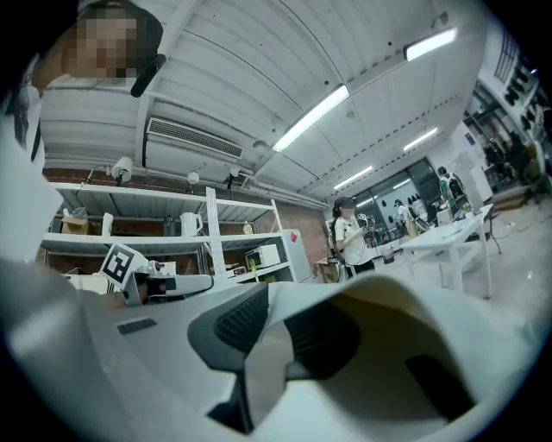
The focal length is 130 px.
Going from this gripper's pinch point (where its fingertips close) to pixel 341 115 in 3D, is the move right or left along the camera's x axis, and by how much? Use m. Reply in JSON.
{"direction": "right", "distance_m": 1.100}

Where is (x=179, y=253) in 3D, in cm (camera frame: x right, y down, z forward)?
(-120.0, 42.8, 137.9)

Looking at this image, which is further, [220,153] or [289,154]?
[289,154]

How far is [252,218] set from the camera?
2227 mm

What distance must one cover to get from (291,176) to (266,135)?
56.52 inches

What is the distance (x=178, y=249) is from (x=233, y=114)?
5.908 feet

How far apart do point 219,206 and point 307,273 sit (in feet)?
5.449

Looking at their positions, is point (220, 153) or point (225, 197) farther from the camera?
point (225, 197)

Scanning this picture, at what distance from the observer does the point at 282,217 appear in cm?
321.6

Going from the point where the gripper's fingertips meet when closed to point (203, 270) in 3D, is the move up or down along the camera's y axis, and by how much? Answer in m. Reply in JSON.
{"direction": "down", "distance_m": 0.598}

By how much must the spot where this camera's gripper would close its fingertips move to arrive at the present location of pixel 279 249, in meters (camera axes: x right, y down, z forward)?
(0.069, 0.394, 1.801)

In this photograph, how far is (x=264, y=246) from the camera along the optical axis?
159.9 centimetres

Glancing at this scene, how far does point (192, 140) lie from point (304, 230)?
10.769 ft

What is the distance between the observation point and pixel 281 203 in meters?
3.464

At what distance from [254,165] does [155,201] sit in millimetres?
1851

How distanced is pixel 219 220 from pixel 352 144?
3.134 meters

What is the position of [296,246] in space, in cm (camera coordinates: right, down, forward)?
(33.2, 44.1, 205.2)

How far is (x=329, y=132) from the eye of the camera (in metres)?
2.028

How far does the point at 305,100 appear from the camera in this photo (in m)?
1.394

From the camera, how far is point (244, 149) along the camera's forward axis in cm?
202.5

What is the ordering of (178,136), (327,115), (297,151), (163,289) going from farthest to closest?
(297,151) → (327,115) → (178,136) → (163,289)

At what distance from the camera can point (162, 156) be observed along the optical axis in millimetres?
1245

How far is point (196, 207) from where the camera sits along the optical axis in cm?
135.2

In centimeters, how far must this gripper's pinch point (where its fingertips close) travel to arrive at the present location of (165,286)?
16.6

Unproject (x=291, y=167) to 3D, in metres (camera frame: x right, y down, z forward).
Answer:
(0.350, -1.171, 2.822)

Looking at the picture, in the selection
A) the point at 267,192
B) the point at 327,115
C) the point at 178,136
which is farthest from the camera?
the point at 267,192

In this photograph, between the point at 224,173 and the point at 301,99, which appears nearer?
the point at 301,99
